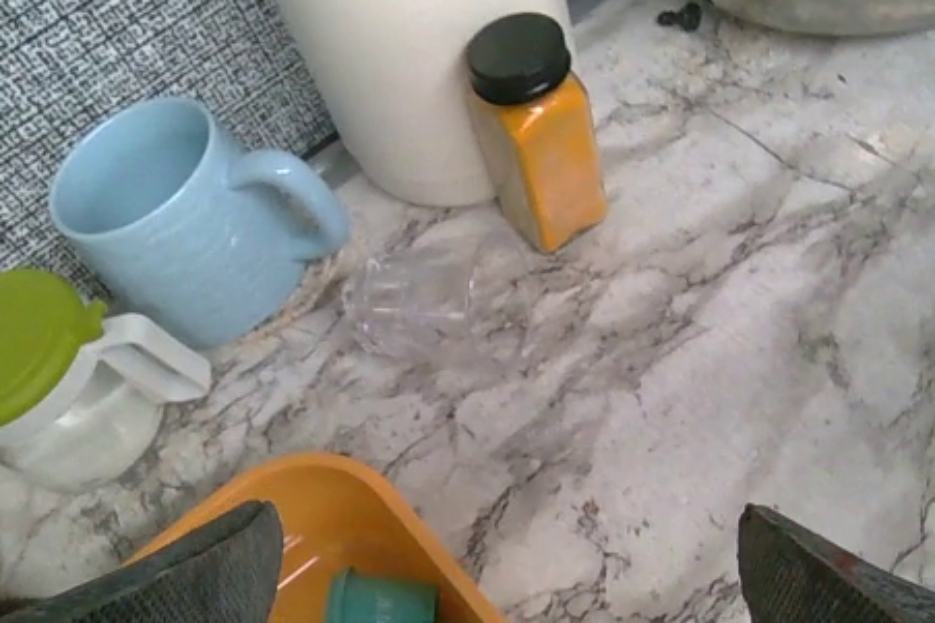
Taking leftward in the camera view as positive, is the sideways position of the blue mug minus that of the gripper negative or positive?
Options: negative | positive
positive
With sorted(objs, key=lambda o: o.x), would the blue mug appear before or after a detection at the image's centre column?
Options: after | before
before
